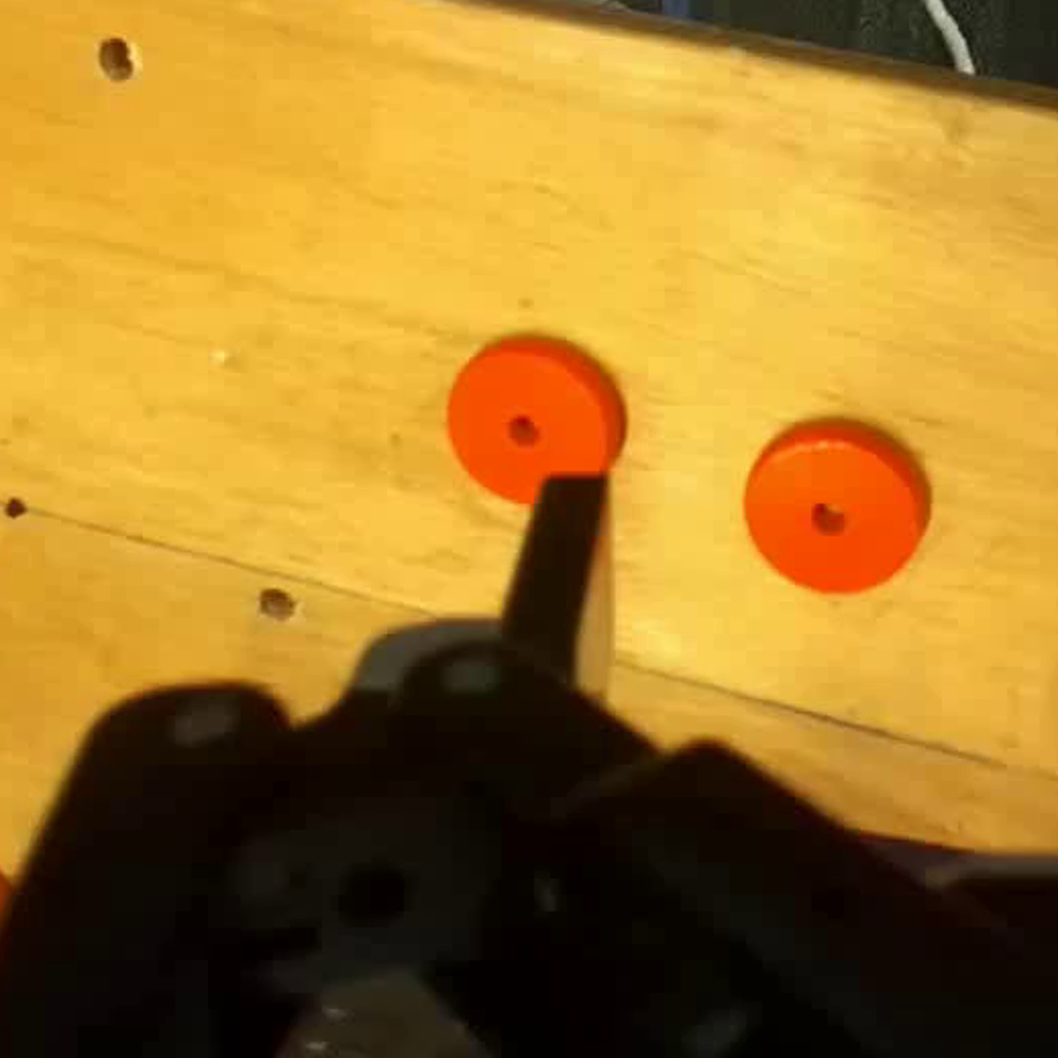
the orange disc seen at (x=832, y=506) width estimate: 1.5 in.
